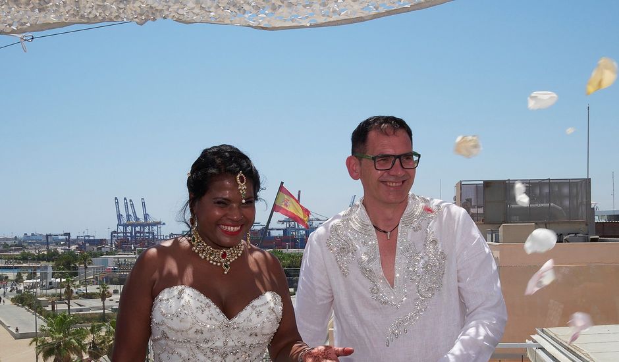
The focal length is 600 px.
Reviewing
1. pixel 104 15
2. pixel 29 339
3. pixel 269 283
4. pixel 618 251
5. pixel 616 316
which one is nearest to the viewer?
pixel 104 15

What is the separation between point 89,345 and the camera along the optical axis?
1053 inches

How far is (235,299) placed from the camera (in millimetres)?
2344

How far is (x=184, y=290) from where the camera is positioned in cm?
224

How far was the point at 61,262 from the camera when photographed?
5444cm

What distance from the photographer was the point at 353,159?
2564mm

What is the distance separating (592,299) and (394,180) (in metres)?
4.64

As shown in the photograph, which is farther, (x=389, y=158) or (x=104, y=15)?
(x=389, y=158)

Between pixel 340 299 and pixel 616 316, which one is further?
pixel 616 316

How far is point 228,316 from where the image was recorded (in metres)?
2.32

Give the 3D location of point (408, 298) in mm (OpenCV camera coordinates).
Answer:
(393, 466, 2395)

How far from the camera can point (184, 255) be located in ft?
7.64

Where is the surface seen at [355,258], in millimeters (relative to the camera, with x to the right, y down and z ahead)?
(189, 320, 2498)

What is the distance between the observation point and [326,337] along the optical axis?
2.62 meters

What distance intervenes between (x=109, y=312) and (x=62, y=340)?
818 inches

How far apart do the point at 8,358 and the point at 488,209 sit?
101 feet

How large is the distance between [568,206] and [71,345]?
62.5 ft

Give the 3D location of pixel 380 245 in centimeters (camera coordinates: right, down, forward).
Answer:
(30, 27, 254)

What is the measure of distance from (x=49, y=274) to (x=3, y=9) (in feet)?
197

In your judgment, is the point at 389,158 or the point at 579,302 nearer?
the point at 389,158

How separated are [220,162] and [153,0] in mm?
679

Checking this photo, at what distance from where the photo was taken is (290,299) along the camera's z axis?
94.9 inches

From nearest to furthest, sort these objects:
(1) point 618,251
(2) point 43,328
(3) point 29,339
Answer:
(1) point 618,251 < (2) point 43,328 < (3) point 29,339
